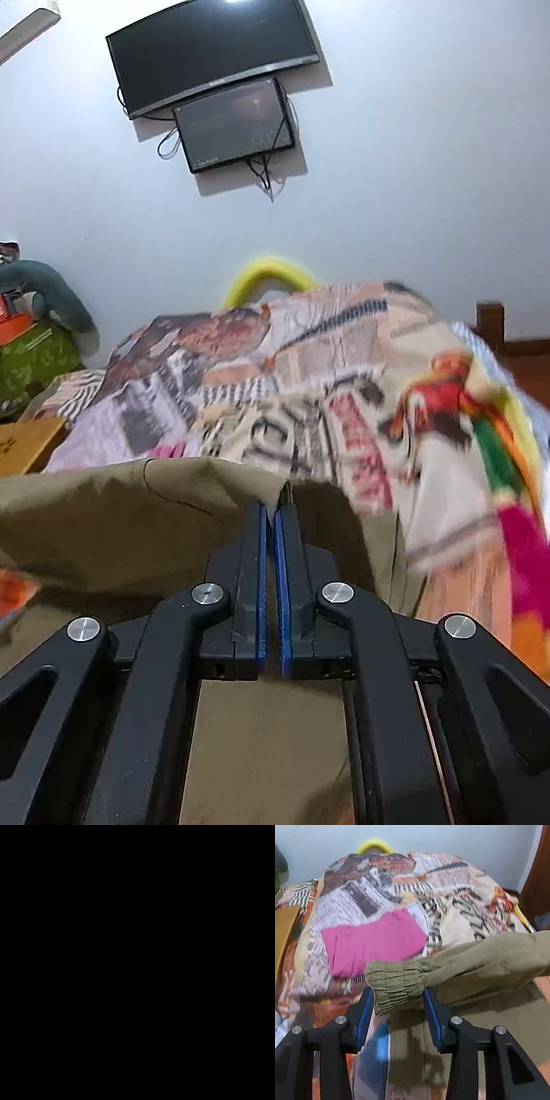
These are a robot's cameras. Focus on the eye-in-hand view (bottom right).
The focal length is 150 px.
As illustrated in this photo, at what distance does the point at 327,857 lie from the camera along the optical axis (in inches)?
38.14

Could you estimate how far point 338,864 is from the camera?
50.7 centimetres

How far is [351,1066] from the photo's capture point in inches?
7.20

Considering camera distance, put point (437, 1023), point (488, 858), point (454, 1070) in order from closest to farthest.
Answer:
point (454, 1070) < point (437, 1023) < point (488, 858)

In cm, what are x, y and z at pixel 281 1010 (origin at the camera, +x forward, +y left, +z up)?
(28.9, 35.5, -14.1)

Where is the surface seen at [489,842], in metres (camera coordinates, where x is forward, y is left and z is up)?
(1.155, -0.921, 1.322)

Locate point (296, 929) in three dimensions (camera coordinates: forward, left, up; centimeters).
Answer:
(47.4, 46.5, 12.9)

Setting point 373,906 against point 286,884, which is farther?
point 286,884

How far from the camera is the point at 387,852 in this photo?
1094 millimetres

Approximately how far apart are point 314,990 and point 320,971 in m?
0.08

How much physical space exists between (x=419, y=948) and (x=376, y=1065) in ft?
0.83

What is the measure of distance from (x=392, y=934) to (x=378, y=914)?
0.449ft

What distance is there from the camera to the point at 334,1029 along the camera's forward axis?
67 millimetres

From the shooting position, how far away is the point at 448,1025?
80 millimetres

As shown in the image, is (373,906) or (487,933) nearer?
(487,933)

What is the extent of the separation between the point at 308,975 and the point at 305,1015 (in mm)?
92

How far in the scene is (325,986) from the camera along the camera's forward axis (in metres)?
0.28

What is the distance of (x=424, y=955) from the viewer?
12.97 inches

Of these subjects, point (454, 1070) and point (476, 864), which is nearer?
point (454, 1070)

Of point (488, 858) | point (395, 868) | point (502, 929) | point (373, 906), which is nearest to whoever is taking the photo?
point (502, 929)

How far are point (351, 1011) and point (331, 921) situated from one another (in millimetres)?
411

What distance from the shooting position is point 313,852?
2.849 feet

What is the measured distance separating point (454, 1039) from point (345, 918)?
45.3 cm
